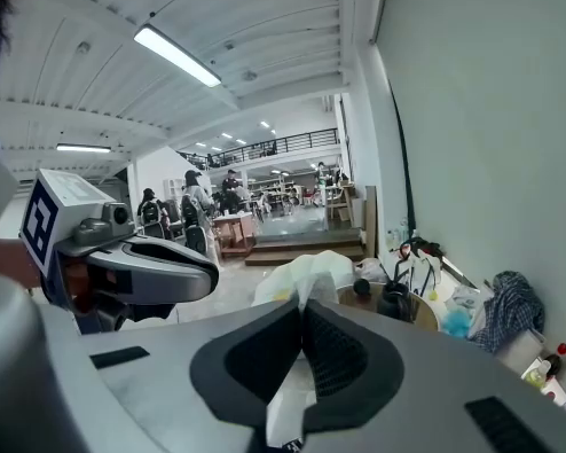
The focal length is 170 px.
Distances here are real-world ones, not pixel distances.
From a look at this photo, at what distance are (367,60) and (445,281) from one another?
2116 millimetres

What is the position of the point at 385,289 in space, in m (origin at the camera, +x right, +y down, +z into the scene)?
(0.398, 0.255, 0.597)

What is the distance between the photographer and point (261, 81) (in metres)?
2.313

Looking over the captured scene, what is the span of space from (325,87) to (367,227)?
2319 millimetres

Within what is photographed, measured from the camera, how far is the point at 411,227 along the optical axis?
1.413 meters

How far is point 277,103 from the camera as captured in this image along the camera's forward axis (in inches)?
103.88

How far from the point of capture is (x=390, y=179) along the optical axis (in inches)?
56.47

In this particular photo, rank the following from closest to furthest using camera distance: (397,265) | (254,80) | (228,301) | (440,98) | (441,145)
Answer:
(440,98) → (441,145) → (397,265) → (228,301) → (254,80)

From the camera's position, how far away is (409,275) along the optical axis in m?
0.983

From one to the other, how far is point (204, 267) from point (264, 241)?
319.6 cm

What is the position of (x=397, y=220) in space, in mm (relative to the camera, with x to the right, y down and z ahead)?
(1107, -48, 1481)

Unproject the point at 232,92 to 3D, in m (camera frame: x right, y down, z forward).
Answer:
(-0.934, -2.281, 2.501)

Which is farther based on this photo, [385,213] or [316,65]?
[316,65]

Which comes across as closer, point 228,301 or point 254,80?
point 228,301

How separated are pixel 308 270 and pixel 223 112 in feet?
10.471

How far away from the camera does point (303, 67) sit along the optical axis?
77.94 inches

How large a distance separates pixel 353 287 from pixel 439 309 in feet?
1.581

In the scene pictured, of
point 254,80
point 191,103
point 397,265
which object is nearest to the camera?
point 397,265

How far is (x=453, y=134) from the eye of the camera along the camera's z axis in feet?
1.922

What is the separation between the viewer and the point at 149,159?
4.085 metres

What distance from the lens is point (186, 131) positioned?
327.8 centimetres

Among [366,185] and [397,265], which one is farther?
[366,185]

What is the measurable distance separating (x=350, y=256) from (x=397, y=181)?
47.53 inches
